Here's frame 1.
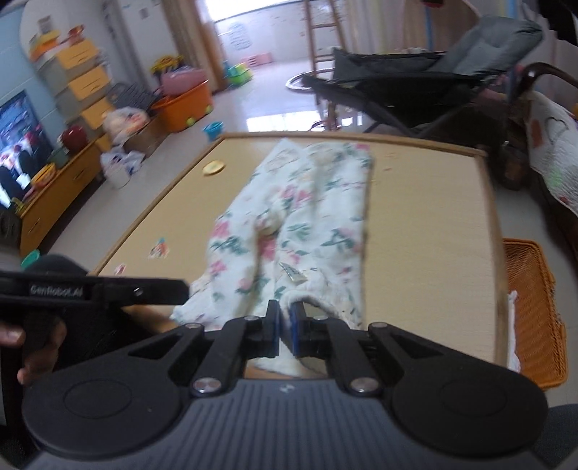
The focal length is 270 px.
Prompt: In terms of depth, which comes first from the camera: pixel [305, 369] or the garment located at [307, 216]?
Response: pixel [305, 369]

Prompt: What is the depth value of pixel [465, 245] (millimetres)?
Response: 234

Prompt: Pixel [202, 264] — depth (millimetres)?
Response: 294

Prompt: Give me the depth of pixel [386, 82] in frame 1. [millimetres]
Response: 613

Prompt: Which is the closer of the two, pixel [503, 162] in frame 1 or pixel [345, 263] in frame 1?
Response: pixel [345, 263] in frame 1

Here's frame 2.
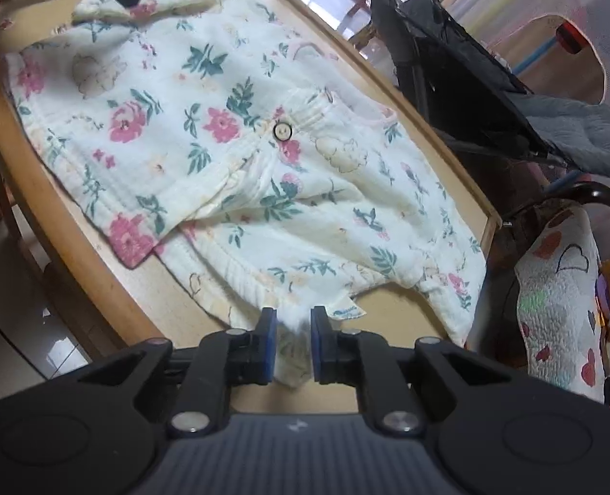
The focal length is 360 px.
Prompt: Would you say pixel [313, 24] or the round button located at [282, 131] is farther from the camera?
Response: pixel [313, 24]

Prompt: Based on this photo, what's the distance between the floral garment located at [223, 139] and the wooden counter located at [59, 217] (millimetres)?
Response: 117

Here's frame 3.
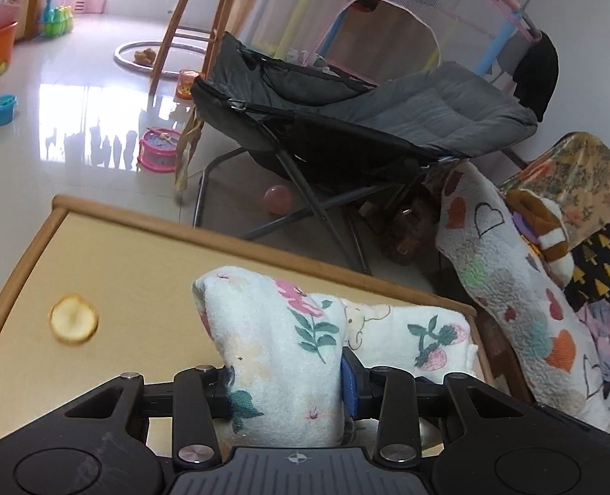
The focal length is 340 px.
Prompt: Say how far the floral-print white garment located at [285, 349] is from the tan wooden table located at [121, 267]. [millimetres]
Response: 198

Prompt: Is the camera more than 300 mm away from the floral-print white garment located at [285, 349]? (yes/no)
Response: no

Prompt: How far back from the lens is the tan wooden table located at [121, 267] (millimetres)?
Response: 255

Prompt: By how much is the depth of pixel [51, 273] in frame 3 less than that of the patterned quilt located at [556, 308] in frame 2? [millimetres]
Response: 513

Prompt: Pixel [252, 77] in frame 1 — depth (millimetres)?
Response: 2947

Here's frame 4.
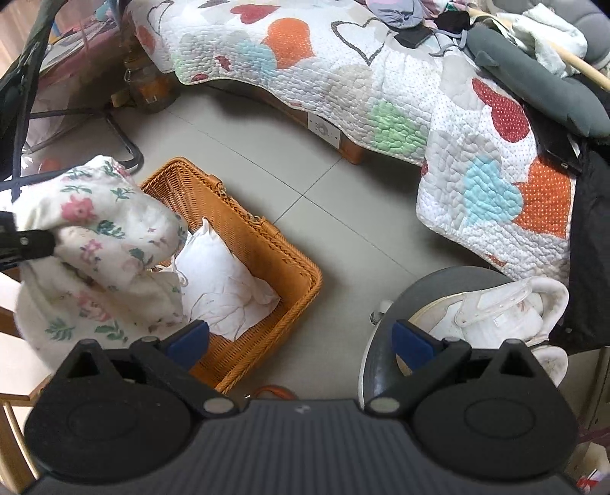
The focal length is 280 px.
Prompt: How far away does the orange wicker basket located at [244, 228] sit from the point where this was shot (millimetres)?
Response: 480

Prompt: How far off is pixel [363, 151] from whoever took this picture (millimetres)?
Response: 659

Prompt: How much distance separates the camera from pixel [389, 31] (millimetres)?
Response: 318

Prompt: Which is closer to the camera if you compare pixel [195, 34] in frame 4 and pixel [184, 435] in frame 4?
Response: pixel [184, 435] in frame 4

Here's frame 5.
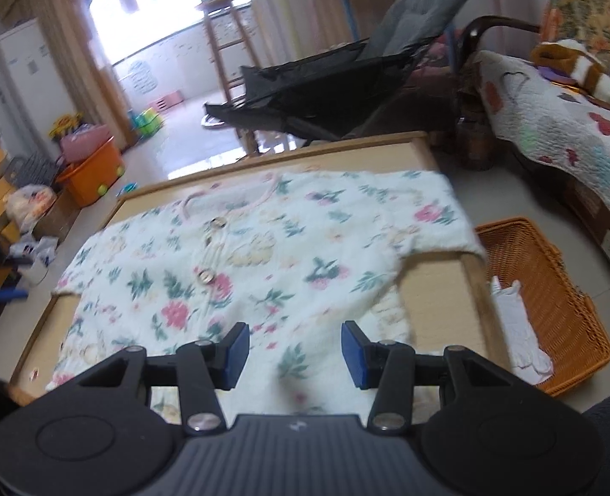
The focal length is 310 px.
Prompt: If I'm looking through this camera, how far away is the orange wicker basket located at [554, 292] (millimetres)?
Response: 492

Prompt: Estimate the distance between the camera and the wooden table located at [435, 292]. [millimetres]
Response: 209

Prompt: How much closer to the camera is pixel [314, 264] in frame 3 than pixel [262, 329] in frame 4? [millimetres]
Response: 193

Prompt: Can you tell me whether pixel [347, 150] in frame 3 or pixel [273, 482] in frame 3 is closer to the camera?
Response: pixel [273, 482] in frame 3

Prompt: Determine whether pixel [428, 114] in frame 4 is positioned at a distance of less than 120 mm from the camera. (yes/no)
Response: no

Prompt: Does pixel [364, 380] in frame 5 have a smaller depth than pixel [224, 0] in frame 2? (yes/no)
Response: yes

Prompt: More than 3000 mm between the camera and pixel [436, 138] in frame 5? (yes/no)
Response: no

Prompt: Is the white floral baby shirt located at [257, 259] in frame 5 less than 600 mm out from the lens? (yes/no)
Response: yes

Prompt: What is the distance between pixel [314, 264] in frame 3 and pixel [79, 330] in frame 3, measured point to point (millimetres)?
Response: 227

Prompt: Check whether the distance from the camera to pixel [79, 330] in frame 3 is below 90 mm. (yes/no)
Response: no

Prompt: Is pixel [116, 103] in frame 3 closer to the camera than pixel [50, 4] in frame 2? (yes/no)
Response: no

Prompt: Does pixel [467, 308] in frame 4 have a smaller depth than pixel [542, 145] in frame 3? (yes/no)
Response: yes

